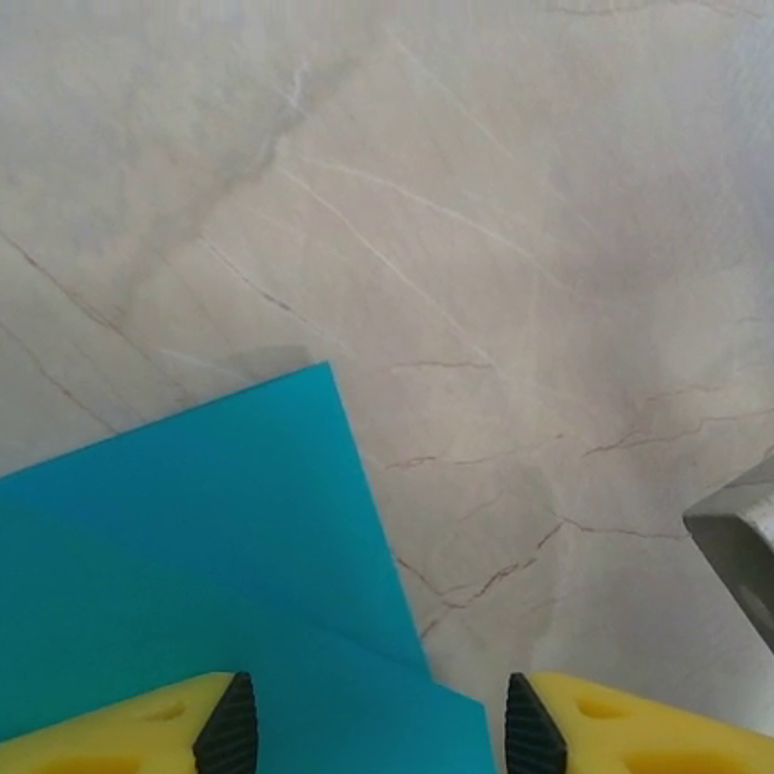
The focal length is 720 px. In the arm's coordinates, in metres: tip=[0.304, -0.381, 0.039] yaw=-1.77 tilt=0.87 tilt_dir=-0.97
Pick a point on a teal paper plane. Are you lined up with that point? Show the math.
Teal paper plane: at (166, 529)
Where the gripper would land if it went straight down: (326, 694)
Offset right in the picture ≈ -0.025 m
Offset up in the picture ≈ 0.023 m
Picture right, in the arm's axes = (cos(yaw), sin(yaw)) = (cos(-1.77), sin(-1.77)) = (-0.198, -0.980)
Picture up, in the arm's axes = (-sin(yaw), cos(yaw)) = (0.980, -0.198)
Move = offset right · picture right + offset up · picture up = -0.025 · (-0.198, -0.980) + 0.023 · (0.980, -0.198) = (0.027, 0.020) m
Target = tip + move = (0.304, -0.381) + (0.027, 0.020) = (0.331, -0.361) m
Length of the move = √(0.027² + 0.020²) = 0.034 m
Lined up (within 0.02 m)? 0.034 ≥ 0.02, so no
